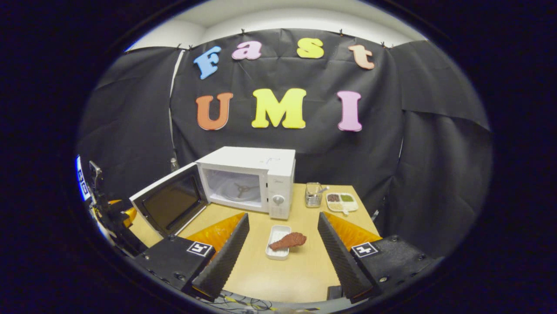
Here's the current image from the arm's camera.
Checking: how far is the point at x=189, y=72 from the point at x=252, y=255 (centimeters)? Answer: about 133.7 cm
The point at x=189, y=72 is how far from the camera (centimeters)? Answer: about 68.6 cm
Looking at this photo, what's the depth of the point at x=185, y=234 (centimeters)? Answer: about 38.9 cm
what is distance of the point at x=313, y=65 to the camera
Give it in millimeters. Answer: about 723 mm
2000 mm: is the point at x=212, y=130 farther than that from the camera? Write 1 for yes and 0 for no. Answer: 0
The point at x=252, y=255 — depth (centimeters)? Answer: about 35.5 cm
